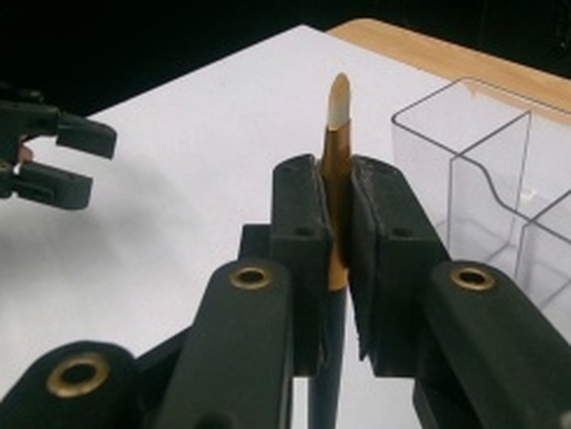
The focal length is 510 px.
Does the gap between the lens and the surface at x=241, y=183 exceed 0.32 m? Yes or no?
Yes

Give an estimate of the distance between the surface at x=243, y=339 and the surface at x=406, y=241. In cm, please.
3.1 cm

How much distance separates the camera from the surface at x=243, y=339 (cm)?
6.1 cm

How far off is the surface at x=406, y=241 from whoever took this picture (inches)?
3.1 in

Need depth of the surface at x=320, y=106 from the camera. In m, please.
0.482 m

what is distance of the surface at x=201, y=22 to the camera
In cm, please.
121.8 cm

